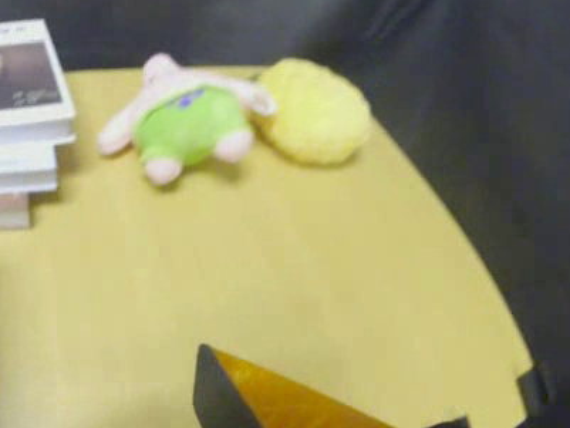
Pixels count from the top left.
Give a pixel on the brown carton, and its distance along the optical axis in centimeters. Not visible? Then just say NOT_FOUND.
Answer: NOT_FOUND
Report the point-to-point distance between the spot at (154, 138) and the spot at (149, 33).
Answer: Straight-line distance, the spot at (154, 138) to the spot at (149, 33): 43.1 cm.
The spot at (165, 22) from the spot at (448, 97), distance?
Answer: As the crow flies, the spot at (165, 22) to the spot at (448, 97) is 71.7 cm.
